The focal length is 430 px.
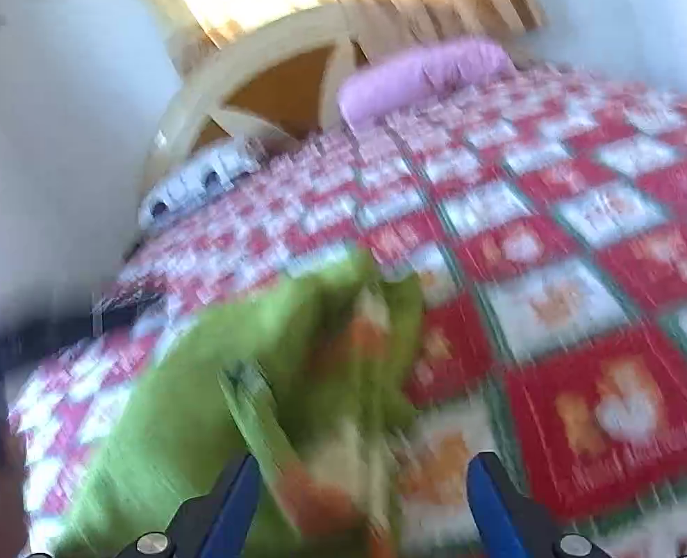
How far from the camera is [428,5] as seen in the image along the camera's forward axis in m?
1.368

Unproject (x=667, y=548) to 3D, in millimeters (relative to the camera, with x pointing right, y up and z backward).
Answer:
(108, -83, -89)

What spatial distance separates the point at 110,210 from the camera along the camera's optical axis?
1.926 m

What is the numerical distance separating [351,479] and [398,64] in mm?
1322

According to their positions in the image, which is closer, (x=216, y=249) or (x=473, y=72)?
(x=216, y=249)

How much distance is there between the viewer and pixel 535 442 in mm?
155

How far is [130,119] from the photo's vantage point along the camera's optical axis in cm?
173.1

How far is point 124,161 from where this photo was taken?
1.819 metres

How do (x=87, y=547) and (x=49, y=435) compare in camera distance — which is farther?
(x=49, y=435)

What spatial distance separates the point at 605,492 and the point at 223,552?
13.2 cm

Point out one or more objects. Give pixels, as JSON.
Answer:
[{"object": "sweater", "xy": [190, 397]}]

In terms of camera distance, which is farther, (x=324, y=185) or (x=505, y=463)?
(x=324, y=185)

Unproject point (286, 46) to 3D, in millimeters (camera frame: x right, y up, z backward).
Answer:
(-228, 929, -1510)

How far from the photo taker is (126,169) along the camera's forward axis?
1834 mm

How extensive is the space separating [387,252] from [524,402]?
0.766 feet

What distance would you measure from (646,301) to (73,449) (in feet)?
1.687

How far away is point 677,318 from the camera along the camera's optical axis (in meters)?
0.168

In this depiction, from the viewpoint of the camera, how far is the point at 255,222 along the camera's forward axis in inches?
30.05
